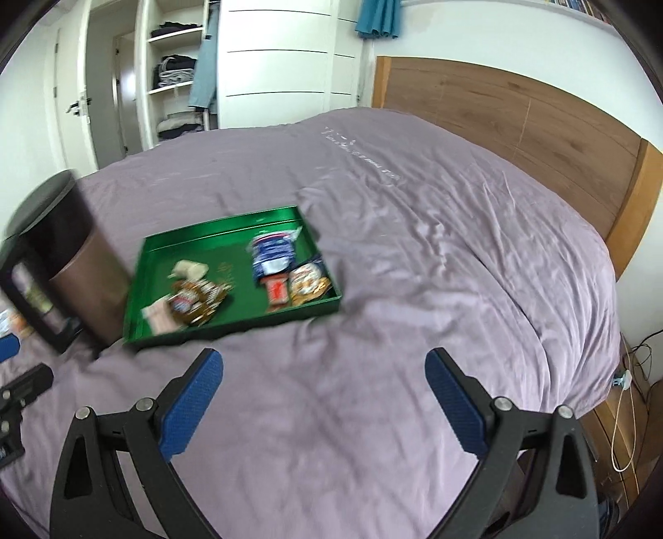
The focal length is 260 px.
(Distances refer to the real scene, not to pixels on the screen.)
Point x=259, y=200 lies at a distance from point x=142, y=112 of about 128 cm.
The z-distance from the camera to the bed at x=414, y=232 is 45 cm.
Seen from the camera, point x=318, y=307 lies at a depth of 32 cm.
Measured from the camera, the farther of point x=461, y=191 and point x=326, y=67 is point x=326, y=67.
